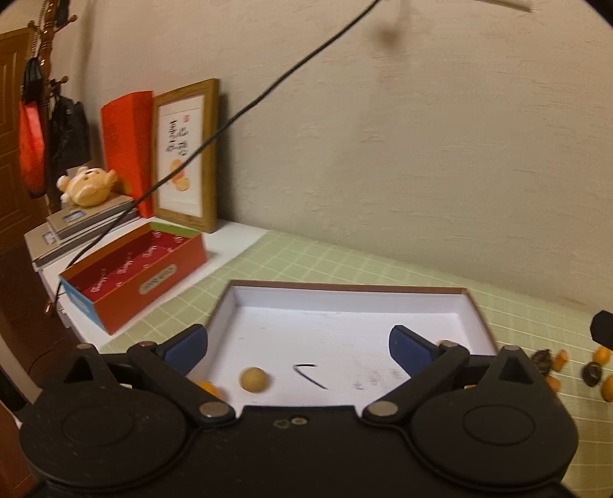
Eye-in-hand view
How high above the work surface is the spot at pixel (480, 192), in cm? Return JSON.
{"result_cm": 14.3}
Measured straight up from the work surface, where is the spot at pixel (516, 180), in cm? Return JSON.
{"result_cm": 17.7}
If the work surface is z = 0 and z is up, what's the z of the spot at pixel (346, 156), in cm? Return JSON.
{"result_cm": 16.2}
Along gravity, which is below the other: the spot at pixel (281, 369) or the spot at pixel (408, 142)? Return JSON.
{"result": "spot at pixel (281, 369)"}
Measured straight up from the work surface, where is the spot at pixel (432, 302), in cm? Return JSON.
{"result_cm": 2.0}
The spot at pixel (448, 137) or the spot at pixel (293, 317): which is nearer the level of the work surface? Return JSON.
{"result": "spot at pixel (293, 317)"}
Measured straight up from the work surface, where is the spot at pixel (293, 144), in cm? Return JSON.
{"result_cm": 17.7}
